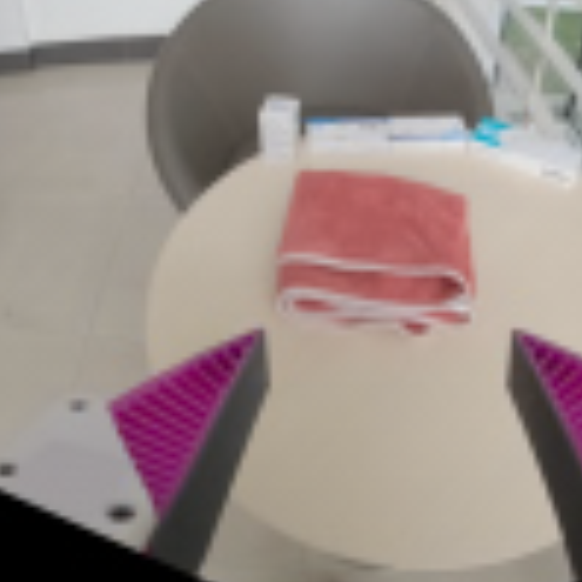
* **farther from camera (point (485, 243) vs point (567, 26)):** point (567, 26)
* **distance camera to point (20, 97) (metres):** 2.31
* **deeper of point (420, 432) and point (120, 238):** point (120, 238)
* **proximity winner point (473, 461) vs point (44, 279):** point (473, 461)
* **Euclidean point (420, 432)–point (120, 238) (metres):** 1.46
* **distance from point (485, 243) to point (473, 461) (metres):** 0.26
